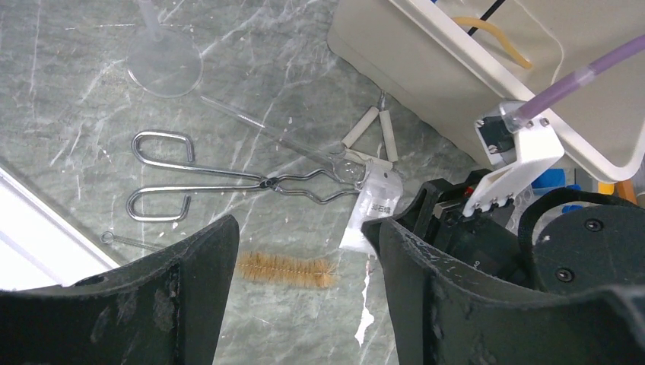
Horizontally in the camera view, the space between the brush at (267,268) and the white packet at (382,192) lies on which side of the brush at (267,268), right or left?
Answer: Right
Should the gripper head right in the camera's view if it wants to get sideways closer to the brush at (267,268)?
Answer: No
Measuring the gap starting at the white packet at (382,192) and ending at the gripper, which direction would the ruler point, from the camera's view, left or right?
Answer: Left
